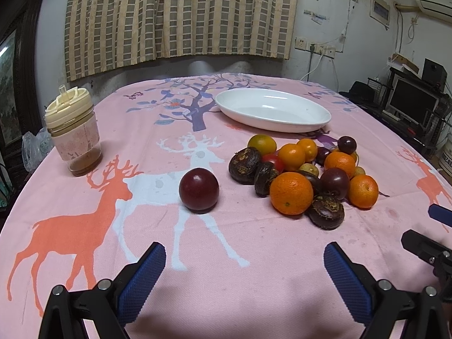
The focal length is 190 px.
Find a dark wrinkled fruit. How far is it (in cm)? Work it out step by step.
Location: (243, 164)
Edge pixels: (238, 182), (249, 147)
Size in the image = sqrt((249 - 238)^2 + (182 - 147)^2) = 37 px
True size: about 4.4 cm
Distance = focal length * true size / size in the image = 190 * 4.4 / 37 = 22.6 cm
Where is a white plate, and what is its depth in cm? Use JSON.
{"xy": [266, 109], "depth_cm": 42.5}
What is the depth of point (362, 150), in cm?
32.6
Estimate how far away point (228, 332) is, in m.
0.11
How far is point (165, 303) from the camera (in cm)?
11.8
